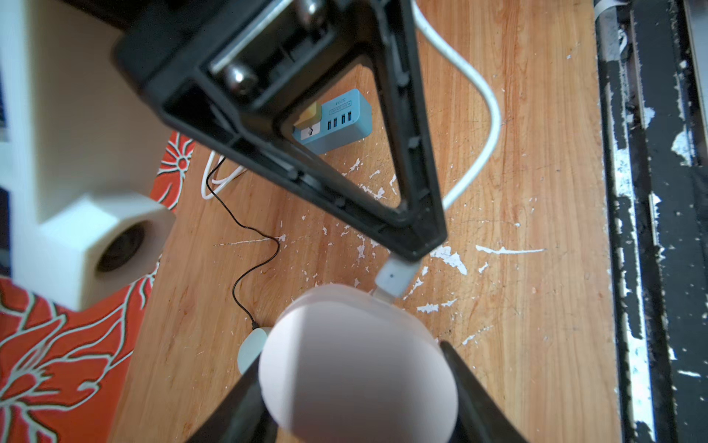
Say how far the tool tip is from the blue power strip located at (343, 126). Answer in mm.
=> 264 mm away.
